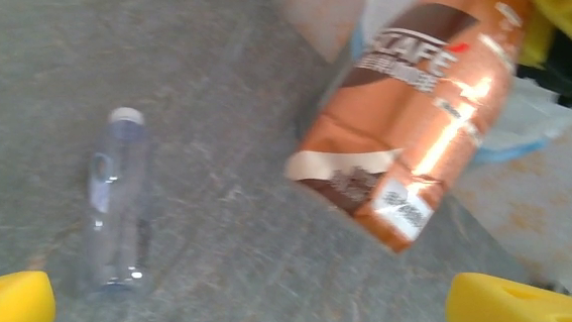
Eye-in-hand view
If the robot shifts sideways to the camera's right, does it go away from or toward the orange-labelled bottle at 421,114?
toward

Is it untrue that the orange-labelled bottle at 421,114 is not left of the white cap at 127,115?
no

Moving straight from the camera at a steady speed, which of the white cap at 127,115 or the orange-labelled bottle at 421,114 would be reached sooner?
the orange-labelled bottle

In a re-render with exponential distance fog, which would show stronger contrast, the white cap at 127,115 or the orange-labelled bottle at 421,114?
the orange-labelled bottle

